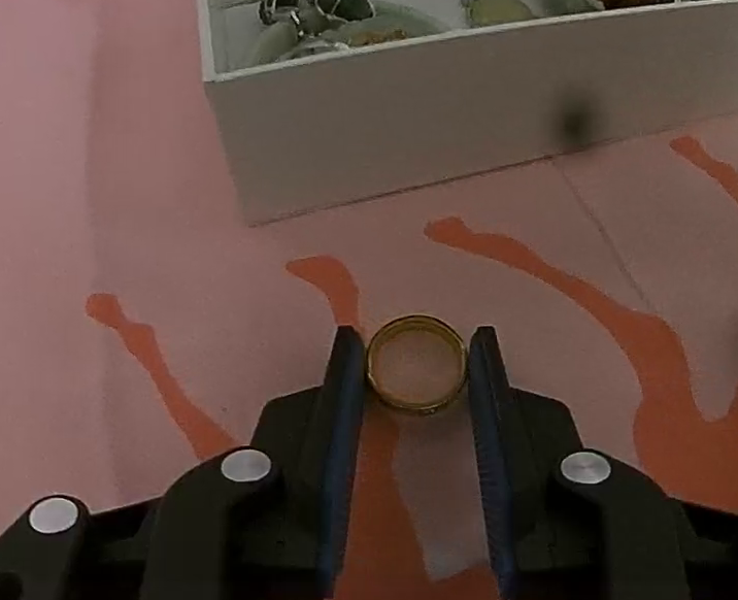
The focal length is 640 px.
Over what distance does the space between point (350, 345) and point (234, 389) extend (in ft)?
0.108

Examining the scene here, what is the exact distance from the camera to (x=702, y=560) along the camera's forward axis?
68 mm

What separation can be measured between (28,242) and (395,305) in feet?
0.325

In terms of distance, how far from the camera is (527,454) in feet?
0.291

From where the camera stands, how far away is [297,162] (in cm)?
13.9

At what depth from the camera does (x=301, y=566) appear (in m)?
0.074

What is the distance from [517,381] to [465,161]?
0.057m

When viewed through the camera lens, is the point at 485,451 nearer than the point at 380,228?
Yes

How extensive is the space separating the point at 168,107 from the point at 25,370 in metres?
0.087

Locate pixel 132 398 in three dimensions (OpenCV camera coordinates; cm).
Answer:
(-5.2, 2.3, 13.4)

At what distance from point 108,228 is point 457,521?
0.360 feet

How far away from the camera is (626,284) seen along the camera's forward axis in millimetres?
144

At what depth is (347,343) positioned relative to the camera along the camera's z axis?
0.387 ft

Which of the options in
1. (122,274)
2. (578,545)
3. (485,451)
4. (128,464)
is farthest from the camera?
(122,274)

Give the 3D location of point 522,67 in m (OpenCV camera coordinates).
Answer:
(0.034, -0.051, 0.130)

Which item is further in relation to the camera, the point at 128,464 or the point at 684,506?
the point at 128,464

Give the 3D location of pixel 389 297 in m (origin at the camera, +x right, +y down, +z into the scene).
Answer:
(0.005, -0.001, 0.145)

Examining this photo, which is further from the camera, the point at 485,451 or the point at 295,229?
the point at 295,229

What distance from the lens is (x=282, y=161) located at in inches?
5.42

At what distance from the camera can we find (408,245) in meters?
0.151

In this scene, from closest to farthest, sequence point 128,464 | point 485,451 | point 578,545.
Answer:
point 578,545
point 485,451
point 128,464

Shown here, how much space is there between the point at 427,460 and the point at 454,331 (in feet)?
0.093

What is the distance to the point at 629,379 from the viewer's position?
0.435 feet
